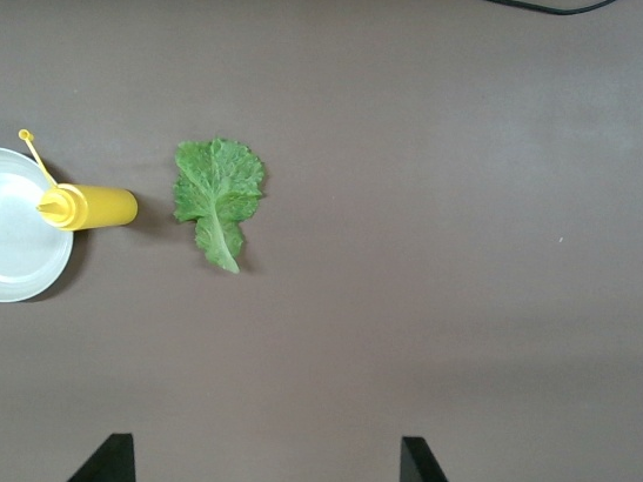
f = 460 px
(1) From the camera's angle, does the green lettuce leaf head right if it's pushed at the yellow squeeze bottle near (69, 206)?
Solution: no
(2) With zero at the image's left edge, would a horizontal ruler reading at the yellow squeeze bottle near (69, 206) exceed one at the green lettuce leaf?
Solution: no
